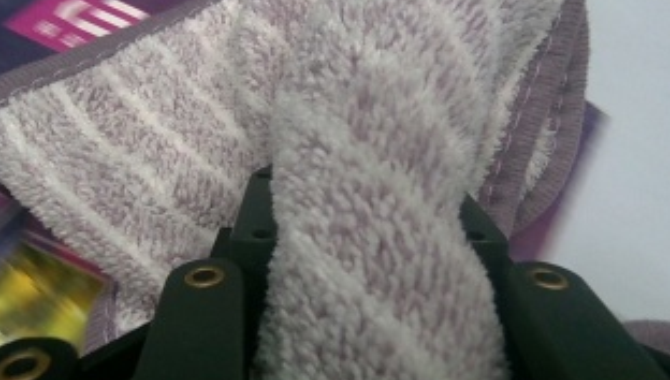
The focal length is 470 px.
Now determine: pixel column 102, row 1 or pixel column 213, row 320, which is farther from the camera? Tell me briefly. Probably pixel column 102, row 1.
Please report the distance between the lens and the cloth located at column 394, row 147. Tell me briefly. Maybe 7.2 centimeters.
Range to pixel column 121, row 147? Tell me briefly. Roughly 9.0 centimeters.
